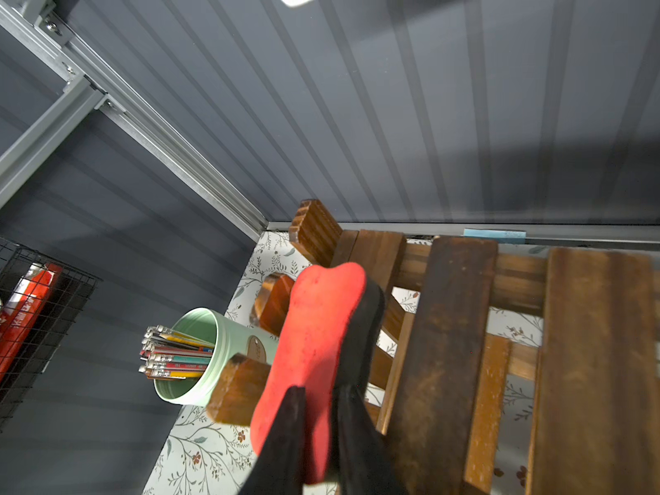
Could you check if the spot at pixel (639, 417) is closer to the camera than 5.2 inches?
Yep

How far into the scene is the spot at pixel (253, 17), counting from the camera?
Depth: 10.8 inches.

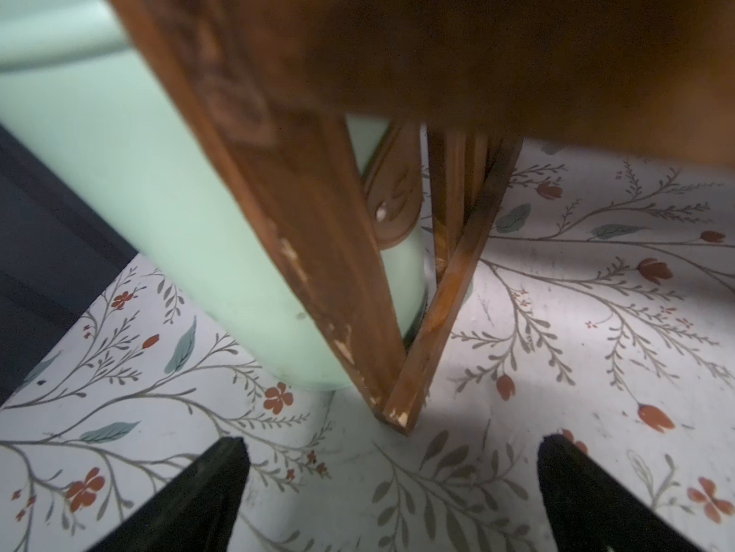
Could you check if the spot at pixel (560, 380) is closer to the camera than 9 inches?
Yep

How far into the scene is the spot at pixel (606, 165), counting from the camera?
Depth: 7.9 inches.

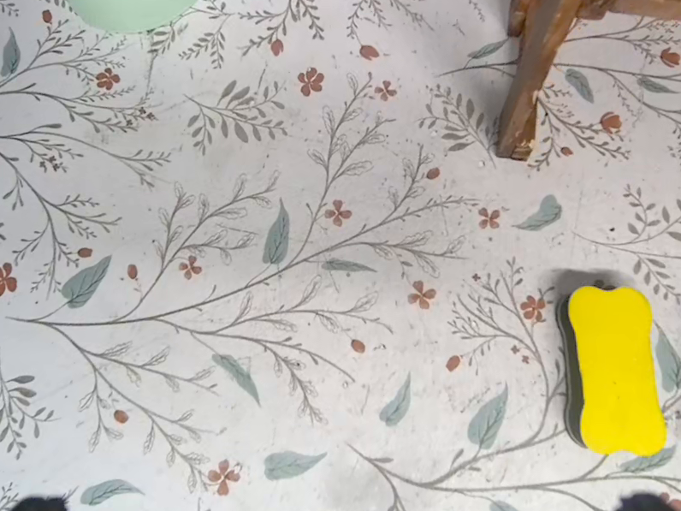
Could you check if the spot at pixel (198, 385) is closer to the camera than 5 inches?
Nope

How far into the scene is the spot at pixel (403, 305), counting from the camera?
Depth: 12.2 inches.

